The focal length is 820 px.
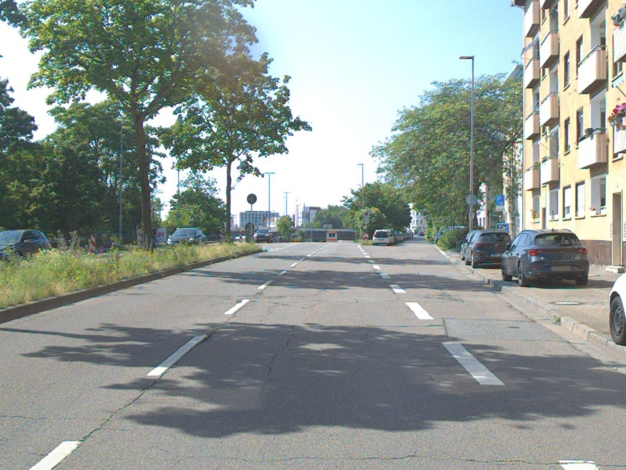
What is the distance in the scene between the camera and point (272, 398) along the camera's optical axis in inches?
290

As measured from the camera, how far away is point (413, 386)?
792cm

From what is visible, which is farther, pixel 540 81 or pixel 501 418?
pixel 540 81

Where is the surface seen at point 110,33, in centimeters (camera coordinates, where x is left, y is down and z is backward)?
(628, -599, -2615)

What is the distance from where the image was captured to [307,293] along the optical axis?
18926 millimetres

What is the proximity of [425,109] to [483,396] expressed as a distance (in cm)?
5858

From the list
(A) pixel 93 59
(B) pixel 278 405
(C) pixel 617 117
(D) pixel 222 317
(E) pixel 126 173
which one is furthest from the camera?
(E) pixel 126 173

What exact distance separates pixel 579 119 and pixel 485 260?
7103 millimetres

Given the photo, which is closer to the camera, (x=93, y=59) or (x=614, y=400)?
(x=614, y=400)

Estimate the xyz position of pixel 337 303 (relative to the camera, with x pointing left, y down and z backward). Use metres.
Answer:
(-0.50, 1.32, -16.71)

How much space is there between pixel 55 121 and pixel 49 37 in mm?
55538

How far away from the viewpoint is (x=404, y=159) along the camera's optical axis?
6429cm

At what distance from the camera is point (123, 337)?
37.2ft

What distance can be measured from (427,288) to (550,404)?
46.0 ft

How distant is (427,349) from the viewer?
10467mm

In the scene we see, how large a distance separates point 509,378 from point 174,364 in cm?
363

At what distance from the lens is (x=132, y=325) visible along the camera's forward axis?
1266 cm

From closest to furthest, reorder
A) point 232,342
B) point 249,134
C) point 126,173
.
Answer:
point 232,342 → point 249,134 → point 126,173

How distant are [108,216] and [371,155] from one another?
95.4ft

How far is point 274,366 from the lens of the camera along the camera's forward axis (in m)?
9.06

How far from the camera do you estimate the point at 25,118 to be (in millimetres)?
49541

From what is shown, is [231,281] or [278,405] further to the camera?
[231,281]

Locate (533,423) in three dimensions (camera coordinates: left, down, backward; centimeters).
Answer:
(-179, 146, -656)
